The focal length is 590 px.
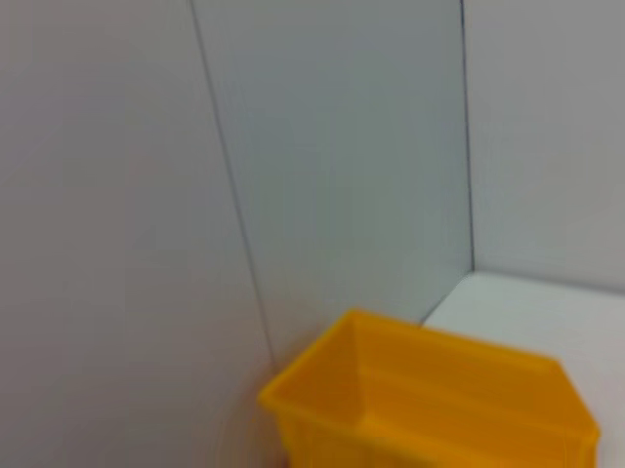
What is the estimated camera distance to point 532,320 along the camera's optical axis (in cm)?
70.5

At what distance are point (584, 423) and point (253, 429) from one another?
26.1 cm

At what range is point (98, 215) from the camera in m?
0.358

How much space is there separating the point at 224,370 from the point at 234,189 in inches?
5.61

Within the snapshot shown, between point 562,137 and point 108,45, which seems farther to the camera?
point 562,137

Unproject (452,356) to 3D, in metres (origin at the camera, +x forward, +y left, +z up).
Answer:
(0.496, -0.122, -0.100)

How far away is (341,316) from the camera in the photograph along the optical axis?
0.589 meters

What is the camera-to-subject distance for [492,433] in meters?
0.502

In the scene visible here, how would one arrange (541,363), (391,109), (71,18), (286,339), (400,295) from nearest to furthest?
(71,18)
(541,363)
(286,339)
(391,109)
(400,295)

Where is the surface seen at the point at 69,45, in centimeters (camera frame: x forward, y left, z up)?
(33.1, 13.0, 10.6)

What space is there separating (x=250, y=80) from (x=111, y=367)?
0.226m

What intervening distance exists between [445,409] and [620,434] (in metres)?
0.158

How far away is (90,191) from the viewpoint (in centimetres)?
35.2

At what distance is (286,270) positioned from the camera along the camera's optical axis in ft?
1.676

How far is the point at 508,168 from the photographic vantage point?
74.4cm

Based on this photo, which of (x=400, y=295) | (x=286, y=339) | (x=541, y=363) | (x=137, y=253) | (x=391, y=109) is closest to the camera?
(x=137, y=253)

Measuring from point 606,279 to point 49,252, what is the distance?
648 mm

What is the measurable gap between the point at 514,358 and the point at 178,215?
277 millimetres

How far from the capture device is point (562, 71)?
66.0 centimetres

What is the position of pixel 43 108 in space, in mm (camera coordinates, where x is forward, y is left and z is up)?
(324, 141, 69)

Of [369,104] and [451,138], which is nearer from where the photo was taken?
[369,104]

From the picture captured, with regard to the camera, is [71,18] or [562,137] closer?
[71,18]

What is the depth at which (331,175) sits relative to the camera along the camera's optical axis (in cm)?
54.2
